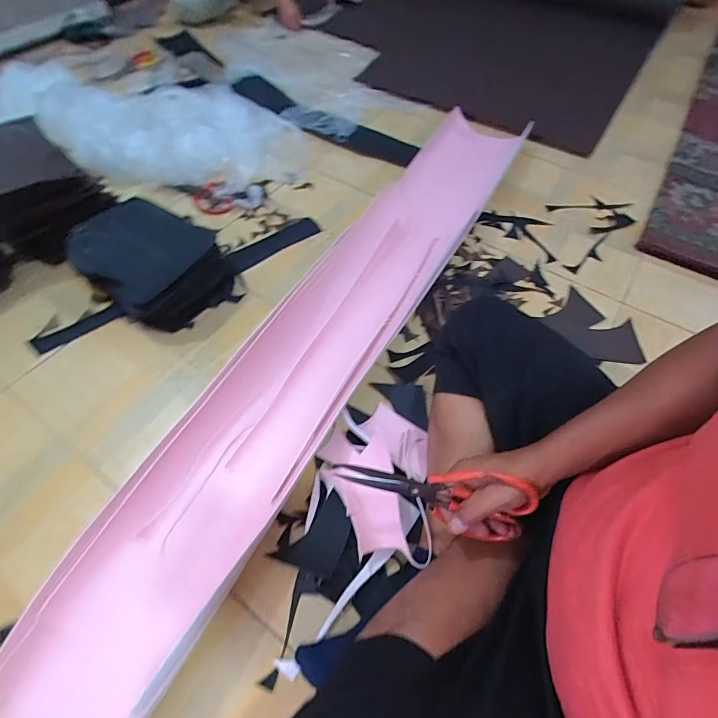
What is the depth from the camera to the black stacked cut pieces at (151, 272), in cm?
76.5
